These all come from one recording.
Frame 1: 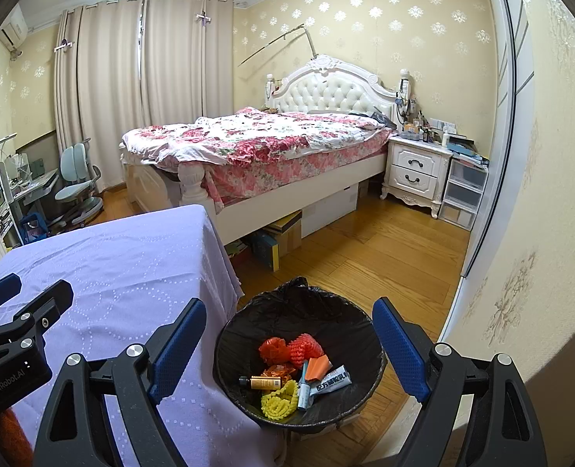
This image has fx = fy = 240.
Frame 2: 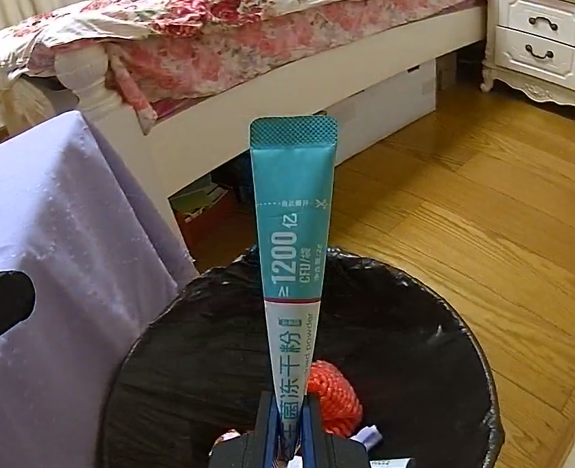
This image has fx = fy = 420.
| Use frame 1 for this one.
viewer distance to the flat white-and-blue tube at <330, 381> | 334 millimetres |
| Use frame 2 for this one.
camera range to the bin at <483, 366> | 242 millimetres |
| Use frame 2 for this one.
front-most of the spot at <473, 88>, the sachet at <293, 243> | the sachet at <293, 243> |
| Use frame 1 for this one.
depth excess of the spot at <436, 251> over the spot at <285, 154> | 306 millimetres |
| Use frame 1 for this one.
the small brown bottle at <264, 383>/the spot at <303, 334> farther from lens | the spot at <303, 334> |
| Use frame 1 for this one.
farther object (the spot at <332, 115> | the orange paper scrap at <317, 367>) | the spot at <332, 115> |
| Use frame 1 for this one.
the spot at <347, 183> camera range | 1541 millimetres |
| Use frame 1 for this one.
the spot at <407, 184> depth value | 1741 millimetres |
